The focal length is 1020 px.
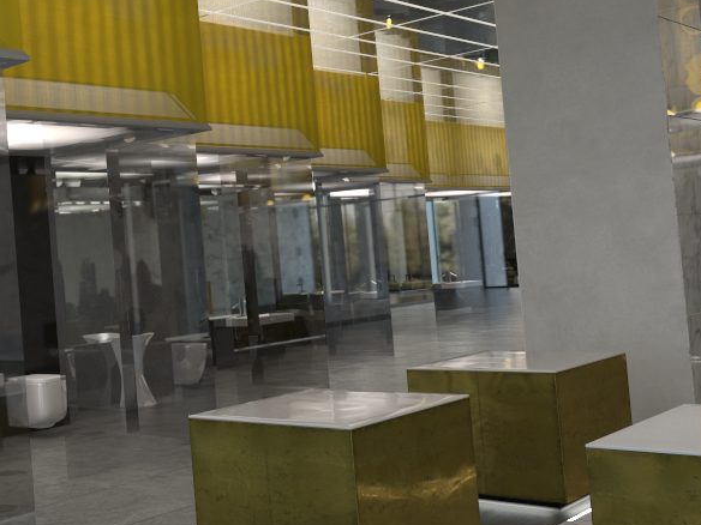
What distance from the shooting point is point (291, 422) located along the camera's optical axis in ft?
22.1

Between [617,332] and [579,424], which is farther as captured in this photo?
[617,332]

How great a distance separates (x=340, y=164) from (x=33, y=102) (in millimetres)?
11314

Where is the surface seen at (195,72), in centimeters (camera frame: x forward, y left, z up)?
(1262, 185, 235)

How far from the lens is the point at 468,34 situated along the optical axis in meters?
19.3

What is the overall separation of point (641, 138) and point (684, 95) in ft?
2.55

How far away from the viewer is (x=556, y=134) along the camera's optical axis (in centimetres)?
1218

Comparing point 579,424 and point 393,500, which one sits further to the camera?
point 579,424

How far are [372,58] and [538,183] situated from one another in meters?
8.85

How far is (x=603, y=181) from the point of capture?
12.0 meters

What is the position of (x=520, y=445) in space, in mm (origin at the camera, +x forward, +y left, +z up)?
(9220, -1300, -1495)

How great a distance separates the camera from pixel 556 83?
12.2m

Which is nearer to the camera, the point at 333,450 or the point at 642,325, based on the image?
the point at 333,450

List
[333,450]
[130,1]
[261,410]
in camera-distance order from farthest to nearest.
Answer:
1. [130,1]
2. [261,410]
3. [333,450]

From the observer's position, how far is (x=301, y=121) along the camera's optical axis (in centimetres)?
1734

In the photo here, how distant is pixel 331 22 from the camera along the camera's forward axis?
1687 centimetres

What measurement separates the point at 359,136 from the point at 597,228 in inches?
409

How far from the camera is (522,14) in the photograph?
12.3 metres

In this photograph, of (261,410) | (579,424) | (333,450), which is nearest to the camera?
(333,450)

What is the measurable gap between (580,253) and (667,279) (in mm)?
868

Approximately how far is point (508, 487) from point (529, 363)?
1.08 metres

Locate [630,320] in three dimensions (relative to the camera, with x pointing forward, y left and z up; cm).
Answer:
(1190, -273, -59)

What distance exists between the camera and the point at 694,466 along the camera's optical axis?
5.54 meters
